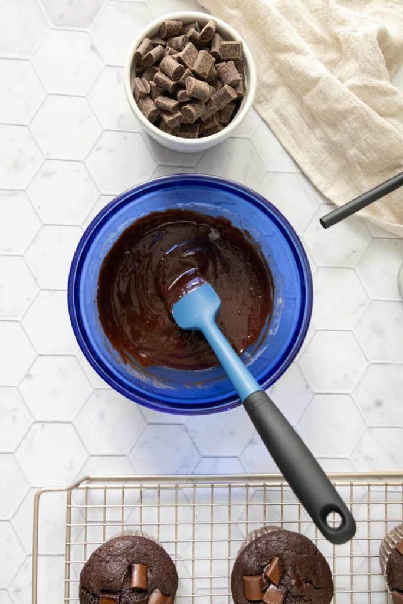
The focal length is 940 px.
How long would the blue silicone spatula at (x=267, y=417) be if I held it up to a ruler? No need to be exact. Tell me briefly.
around 199 millimeters
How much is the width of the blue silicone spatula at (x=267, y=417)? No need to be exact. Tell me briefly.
Close to 37 millimeters.
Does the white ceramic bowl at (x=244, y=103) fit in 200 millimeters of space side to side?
yes
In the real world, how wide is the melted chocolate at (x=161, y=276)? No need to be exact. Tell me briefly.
Just about 136 millimeters.
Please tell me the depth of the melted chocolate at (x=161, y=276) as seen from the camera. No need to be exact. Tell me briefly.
Somewhere near 733 millimeters.
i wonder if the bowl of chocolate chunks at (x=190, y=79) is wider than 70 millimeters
yes
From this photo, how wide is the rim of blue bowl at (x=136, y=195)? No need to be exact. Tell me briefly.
That'd be about 184 millimeters.
